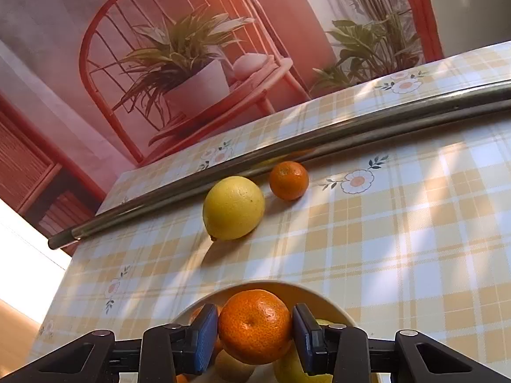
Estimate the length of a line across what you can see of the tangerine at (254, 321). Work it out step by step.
Physical size ≈ 3.3 cm
Edges: (254, 289), (254, 364)
Size in the image = 364 - 289 = 75 px
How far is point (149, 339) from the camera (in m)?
0.090
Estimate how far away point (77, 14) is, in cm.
45.7
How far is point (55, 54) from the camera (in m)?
0.487
